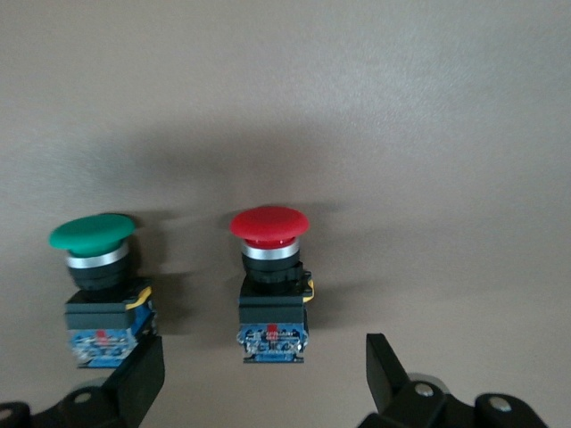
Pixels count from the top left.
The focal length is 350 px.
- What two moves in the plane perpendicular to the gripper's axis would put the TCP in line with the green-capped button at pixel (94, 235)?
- The in-plane displacement from the gripper axis to the green-capped button at pixel (94, 235) amounts to 8.4 cm to the left and 4.9 cm up.
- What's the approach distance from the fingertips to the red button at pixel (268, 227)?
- Looking down the gripper's axis, the fingertips are behind the red button at pixel (268, 227) by 0.7 cm.
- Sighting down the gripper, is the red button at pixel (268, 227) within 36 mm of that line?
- no
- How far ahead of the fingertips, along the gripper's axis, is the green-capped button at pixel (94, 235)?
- To be level with the green-capped button at pixel (94, 235), the gripper must still advance 1.1 cm.
